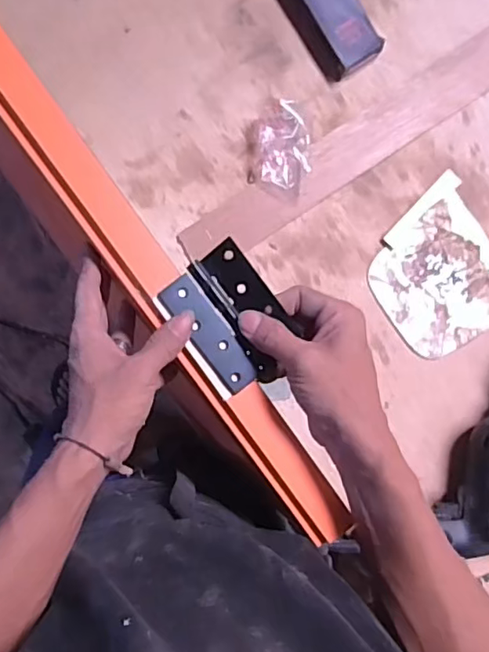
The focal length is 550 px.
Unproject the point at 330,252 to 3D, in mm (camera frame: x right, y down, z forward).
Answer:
(88, -70, 615)

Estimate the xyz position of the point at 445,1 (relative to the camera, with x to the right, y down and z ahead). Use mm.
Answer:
(198, -316, 642)

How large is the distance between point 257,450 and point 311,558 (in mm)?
98

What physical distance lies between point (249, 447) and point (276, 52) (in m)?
0.405

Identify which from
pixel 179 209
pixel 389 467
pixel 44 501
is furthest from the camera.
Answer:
pixel 179 209

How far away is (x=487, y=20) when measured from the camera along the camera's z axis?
639 millimetres

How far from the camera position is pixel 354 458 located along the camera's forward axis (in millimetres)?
405

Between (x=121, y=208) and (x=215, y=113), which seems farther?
(x=215, y=113)

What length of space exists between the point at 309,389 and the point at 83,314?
179mm

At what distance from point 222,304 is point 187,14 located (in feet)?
1.082

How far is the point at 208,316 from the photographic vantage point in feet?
1.449

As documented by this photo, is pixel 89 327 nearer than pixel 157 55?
Yes

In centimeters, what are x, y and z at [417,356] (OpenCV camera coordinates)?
(18.5, 4.0, 61.9)

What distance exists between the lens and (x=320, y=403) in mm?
399

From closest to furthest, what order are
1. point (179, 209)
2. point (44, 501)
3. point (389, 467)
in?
point (44, 501), point (389, 467), point (179, 209)

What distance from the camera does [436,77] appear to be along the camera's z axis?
0.632 m

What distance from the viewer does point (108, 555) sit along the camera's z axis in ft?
1.310

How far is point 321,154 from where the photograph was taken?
24.01 inches

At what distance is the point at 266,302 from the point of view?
1.450 ft

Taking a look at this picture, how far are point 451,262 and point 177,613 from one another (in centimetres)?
46.6

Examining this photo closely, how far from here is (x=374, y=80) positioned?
0.626 m

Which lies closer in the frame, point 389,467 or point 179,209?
point 389,467

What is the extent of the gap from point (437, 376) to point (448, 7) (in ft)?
1.224
